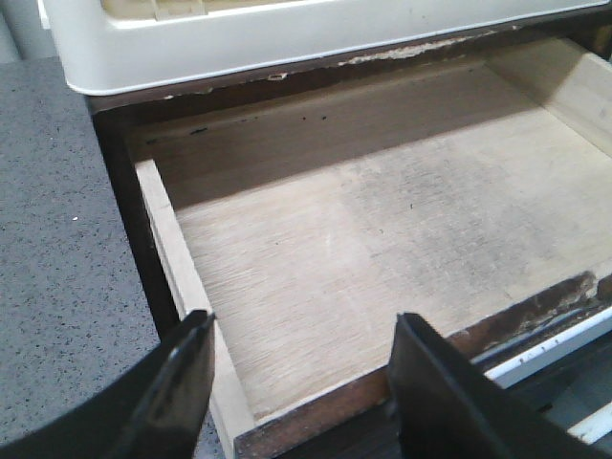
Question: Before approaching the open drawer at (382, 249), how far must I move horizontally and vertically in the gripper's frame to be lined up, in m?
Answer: right 0.045, then down 0.041

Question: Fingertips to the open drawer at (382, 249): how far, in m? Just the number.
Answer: 0.155

